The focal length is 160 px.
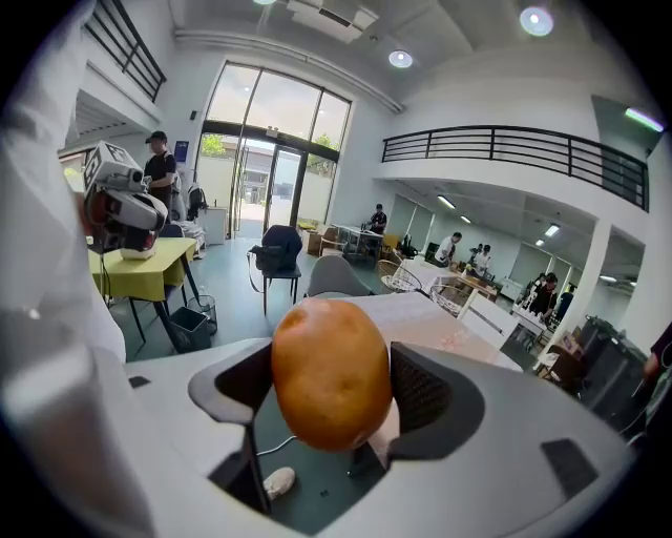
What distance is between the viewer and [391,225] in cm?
547.7

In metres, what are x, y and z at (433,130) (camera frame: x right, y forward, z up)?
(2.297, 2.707, 3.179)

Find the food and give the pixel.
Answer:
(330, 368)

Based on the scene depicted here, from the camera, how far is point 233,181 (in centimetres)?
299.3

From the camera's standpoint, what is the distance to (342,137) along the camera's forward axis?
3.713 meters

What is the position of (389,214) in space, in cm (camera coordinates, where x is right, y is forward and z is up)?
(187.0, 527.9, 177.4)

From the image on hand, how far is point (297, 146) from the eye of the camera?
10.873 feet

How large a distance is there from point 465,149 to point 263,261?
417.3 centimetres

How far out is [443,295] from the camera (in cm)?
190.6

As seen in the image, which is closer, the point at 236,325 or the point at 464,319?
the point at 464,319

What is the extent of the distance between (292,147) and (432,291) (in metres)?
4.158

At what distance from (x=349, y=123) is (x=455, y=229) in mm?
5673

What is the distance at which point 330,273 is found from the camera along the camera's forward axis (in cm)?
109.8

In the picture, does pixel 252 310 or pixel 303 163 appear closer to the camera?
pixel 252 310

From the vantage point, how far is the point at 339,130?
11.886 ft

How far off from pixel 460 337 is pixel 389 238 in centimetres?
523.2

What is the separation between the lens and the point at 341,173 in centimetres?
396.1

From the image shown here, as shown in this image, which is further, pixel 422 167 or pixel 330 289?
pixel 422 167
